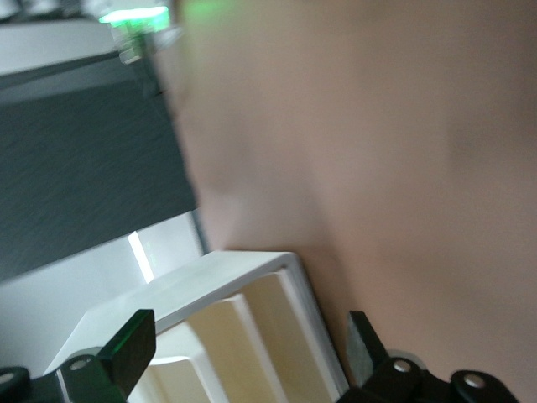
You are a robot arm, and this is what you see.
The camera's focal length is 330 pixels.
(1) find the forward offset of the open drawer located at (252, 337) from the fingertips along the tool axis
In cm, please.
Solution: The forward offset of the open drawer located at (252, 337) from the gripper's fingertips along the tool axis is 19.5cm.
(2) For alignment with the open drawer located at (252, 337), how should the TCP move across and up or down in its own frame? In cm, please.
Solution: The in-plane displacement from the gripper axis to the open drawer located at (252, 337) amounts to 1.2cm to the left and 10.5cm down.
